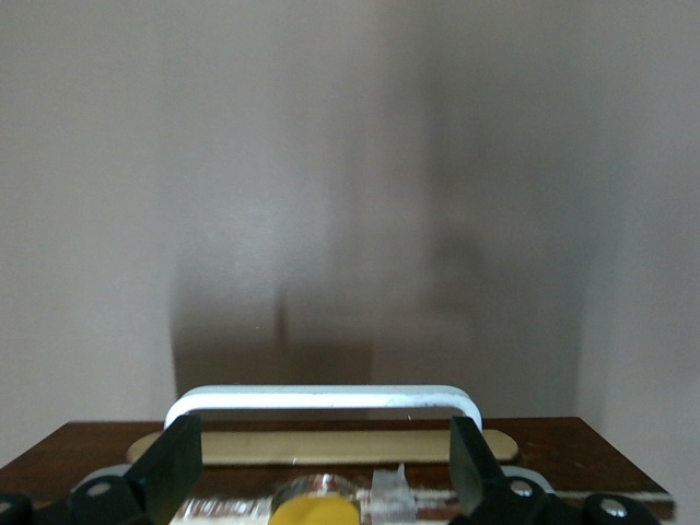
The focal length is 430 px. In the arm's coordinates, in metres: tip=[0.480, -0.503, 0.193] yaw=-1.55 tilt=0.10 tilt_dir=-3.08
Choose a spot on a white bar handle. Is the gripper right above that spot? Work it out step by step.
White bar handle: at (324, 398)
Spot straight below the gripper: (340, 296)
Gap right in the image ~ -0.004 m
Gap up in the image ~ -0.018 m
Image right, in the arm's axes = (cos(yaw), sin(yaw)) = (cos(-1.55), sin(-1.55)) = (0.021, -1.000)
Image up, in the arm's axes = (-sin(yaw), cos(yaw)) = (1.000, 0.021)
Move = gap right * image right + gap up * image up = -0.004 * (0.021, -1.000) + (-0.018) * (1.000, 0.021) = (-0.018, 0.004) m
Goal = tip + move = (0.480, -0.503) + (-0.018, 0.004) = (0.462, -0.499) m
Distance to move = sqrt((-0.018)**2 + 0.004**2) = 0.018 m
Lined up (within 0.02 m)? 0.018 < 0.02, so yes
